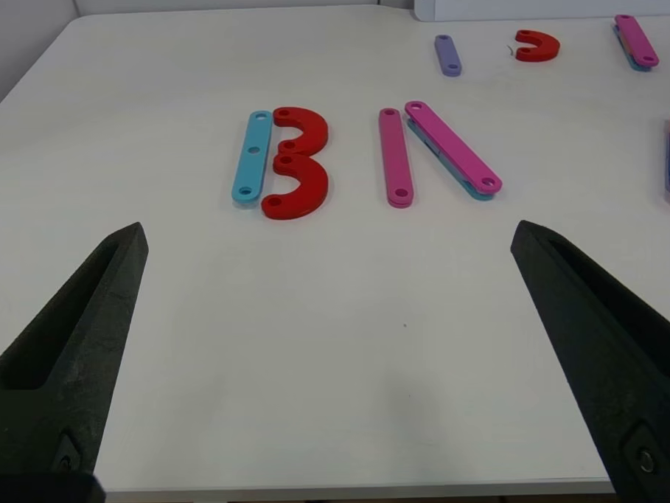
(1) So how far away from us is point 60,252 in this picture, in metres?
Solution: ~0.300 metres
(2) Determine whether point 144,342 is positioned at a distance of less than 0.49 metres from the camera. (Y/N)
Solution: Y
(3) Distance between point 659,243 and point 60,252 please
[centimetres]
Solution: ~38.7 centimetres
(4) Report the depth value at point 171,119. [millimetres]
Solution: ~418 millimetres
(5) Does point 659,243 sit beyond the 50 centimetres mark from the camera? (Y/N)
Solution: N
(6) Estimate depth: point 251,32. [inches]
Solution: ~21.8 inches
